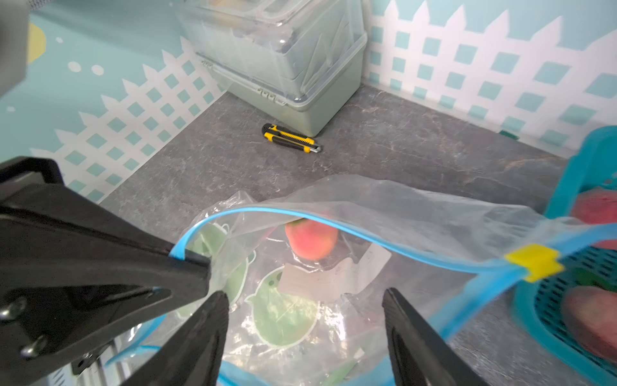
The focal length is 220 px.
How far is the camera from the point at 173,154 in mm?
592

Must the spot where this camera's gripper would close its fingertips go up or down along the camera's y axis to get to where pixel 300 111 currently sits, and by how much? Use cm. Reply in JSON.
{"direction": "up", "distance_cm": 18.4}

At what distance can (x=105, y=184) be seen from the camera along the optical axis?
0.62m

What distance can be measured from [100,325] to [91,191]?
0.71 meters

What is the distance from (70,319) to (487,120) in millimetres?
614

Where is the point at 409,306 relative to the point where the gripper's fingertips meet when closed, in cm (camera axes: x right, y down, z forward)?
(4.1, -0.7, -1.0)

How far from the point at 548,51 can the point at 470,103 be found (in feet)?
0.42

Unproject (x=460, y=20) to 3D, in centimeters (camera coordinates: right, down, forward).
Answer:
(26.4, -26.1, 36.2)

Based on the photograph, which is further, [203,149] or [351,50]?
[203,149]

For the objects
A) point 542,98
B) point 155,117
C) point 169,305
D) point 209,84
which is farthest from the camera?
point 209,84

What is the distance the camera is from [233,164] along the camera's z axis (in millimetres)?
521

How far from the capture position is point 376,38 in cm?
48.5

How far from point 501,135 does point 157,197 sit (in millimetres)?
739

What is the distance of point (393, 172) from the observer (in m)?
0.41

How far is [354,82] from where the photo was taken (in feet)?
1.62

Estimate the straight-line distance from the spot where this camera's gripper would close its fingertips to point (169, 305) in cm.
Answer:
6.8

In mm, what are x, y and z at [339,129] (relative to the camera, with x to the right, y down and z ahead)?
(82, -121, 490)

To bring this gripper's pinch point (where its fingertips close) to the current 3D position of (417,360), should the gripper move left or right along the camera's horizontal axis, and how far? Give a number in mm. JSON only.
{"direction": "right", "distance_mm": 36}

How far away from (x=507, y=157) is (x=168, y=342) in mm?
507

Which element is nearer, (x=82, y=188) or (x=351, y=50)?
(x=351, y=50)

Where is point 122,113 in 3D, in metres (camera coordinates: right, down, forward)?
(-0.479, -0.180, 0.570)

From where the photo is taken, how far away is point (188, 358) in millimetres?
67

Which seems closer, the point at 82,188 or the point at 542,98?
the point at 542,98

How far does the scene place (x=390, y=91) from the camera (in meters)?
0.55

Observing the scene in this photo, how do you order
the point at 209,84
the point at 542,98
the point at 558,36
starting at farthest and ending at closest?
the point at 209,84 > the point at 542,98 > the point at 558,36

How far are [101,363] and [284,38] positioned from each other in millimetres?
594

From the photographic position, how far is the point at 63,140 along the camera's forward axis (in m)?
0.51
